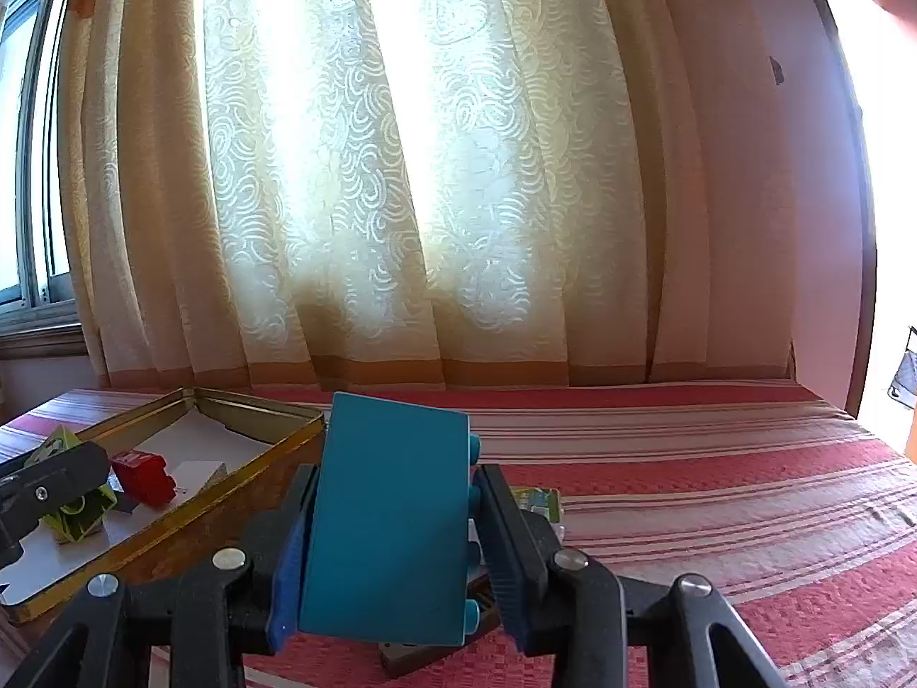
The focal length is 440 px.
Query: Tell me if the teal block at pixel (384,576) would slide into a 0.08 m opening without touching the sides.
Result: yes
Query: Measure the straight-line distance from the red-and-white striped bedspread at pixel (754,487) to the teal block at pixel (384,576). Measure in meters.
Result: 0.335 m
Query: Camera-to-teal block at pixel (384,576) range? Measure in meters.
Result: 0.091 m
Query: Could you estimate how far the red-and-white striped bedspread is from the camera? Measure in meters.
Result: 0.251 m
